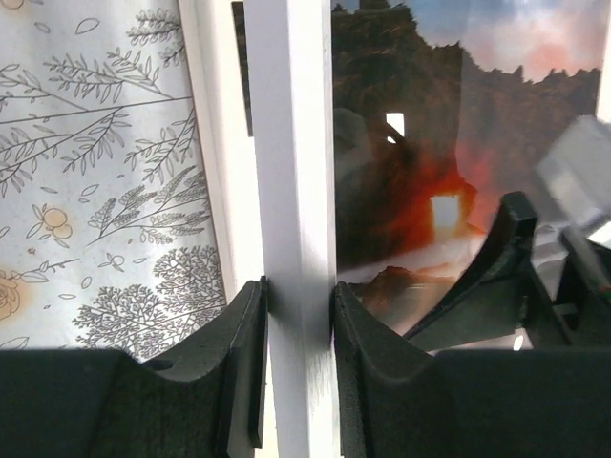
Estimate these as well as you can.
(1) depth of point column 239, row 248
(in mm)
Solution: 238 mm
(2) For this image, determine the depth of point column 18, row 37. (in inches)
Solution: 7.1 in
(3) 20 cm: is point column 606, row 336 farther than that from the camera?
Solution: no
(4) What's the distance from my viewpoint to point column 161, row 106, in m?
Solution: 0.206 m
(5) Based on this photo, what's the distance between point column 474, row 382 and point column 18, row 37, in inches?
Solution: 8.9 in
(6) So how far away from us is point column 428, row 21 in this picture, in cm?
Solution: 23.7 cm
